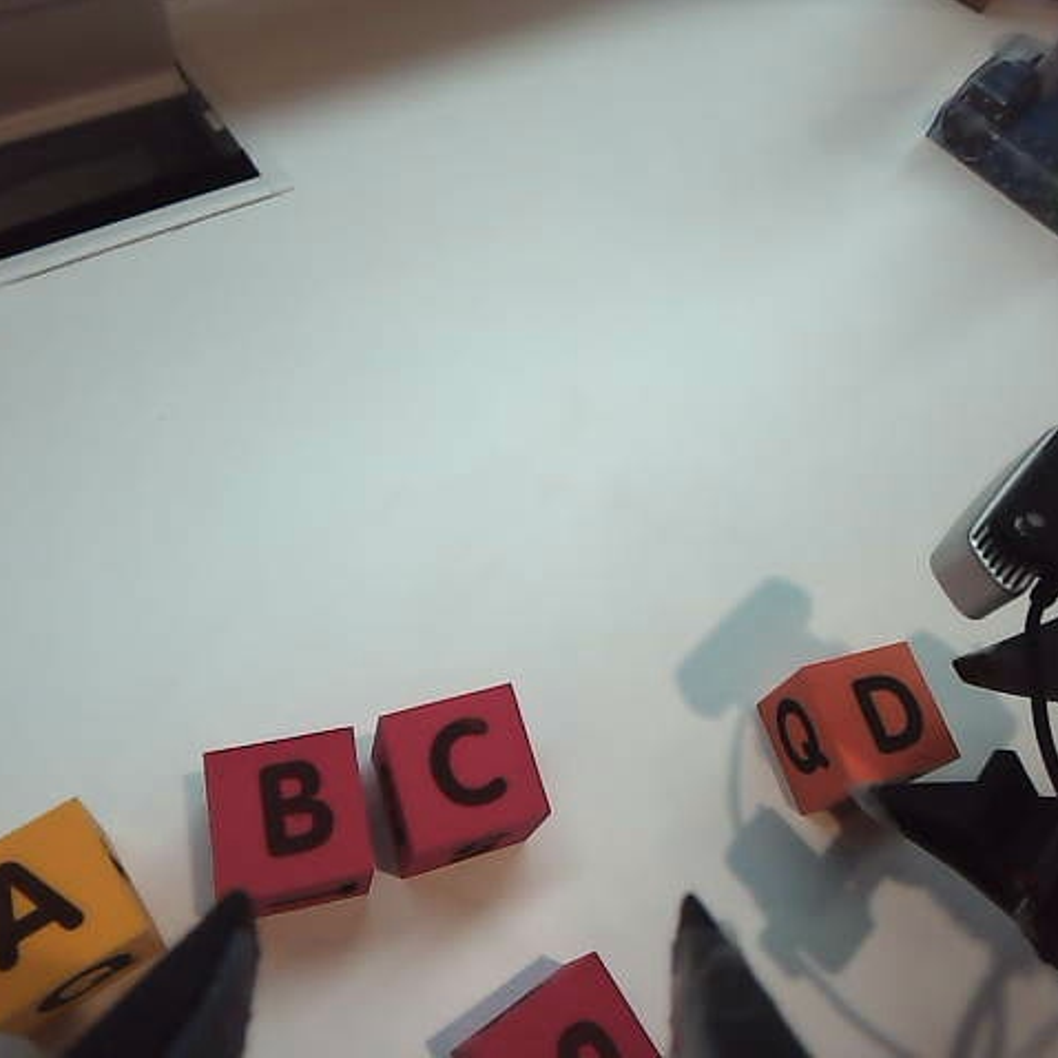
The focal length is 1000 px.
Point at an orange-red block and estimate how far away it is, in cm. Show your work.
Pixel: (855, 720)
Opposite edges: (776, 754), (931, 693)
Span in pixels = sqrt((931 - 776)^2 + (754 - 693)^2) = 167 px
Actual span ≈ 6.9 cm
Depth = focal length * actual span / span in pixels = 1000 * 6.9 / 167 = 41.3 cm
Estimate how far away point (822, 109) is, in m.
0.65
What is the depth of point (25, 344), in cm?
45.5
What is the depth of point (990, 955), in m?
0.42
